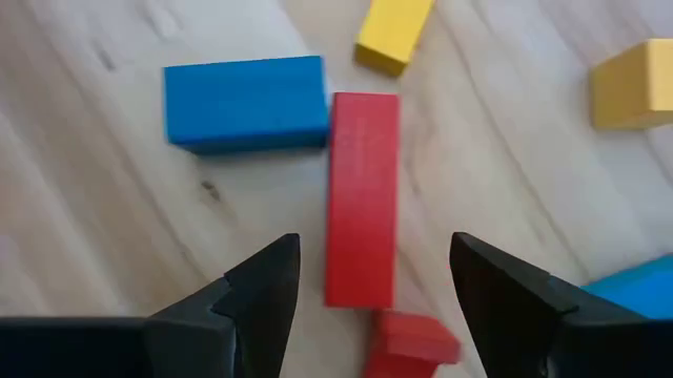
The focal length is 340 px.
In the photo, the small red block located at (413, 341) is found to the right of the gripper.
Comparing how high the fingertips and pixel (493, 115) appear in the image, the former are lower.
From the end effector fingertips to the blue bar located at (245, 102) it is 7 cm.
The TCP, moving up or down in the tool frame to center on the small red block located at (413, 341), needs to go 4 cm down.
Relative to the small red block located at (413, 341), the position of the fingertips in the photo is higher.
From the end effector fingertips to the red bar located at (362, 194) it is 4 cm.
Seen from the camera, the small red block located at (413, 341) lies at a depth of 13 cm.
